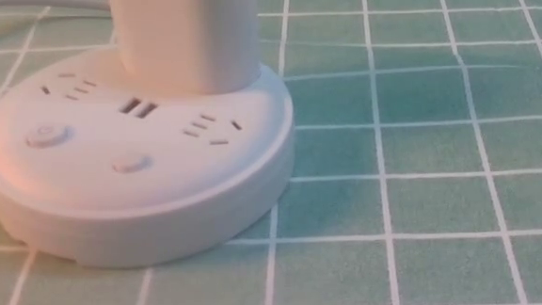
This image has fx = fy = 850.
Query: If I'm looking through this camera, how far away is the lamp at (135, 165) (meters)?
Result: 0.349 m.
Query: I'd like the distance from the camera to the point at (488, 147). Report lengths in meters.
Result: 0.386 m.
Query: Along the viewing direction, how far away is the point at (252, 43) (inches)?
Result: 15.0 in.
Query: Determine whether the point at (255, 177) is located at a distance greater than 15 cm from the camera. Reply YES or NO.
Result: YES.
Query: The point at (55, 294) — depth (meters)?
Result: 0.342 m.
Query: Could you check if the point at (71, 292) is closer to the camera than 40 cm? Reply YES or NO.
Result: YES.
